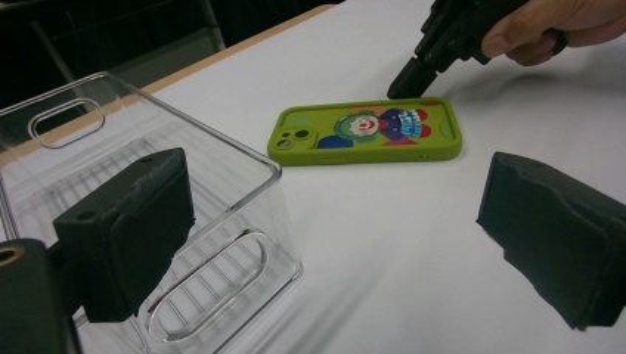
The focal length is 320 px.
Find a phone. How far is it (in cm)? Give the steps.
Position in the image: (396, 130)
Edges: (271, 135), (459, 128)
Size in the image = sqrt((459 - 271)**2 + (135 - 128)**2) = 188 px
Physical size ~ 15.3 cm
Depth = focal length * physical size / size in the image = 320 * 15.3 / 188 = 26.0 cm
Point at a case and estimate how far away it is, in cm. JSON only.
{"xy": [235, 264], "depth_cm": 19.4}
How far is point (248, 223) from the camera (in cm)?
13.5
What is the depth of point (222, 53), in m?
0.578
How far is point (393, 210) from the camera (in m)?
0.211
